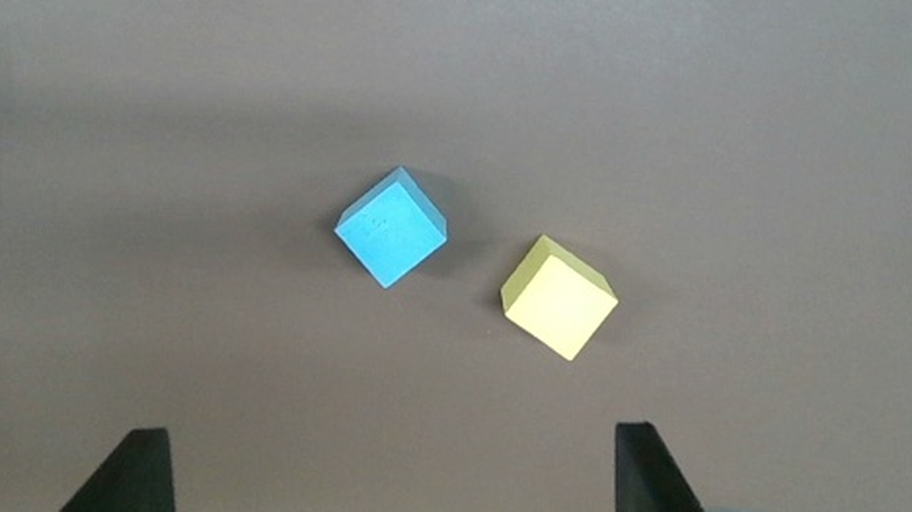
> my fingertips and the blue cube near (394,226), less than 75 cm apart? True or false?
True
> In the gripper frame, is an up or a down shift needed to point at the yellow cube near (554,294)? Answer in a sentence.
Shift down.
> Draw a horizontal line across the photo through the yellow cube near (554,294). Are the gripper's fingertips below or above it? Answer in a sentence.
The gripper's fingertips appear below the yellow cube near (554,294) in the photo.
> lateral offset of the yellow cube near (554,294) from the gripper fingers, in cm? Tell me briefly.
9.6 cm right, approximately.
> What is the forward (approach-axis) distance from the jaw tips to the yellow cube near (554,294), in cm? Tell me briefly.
Around 39.1 cm forward.
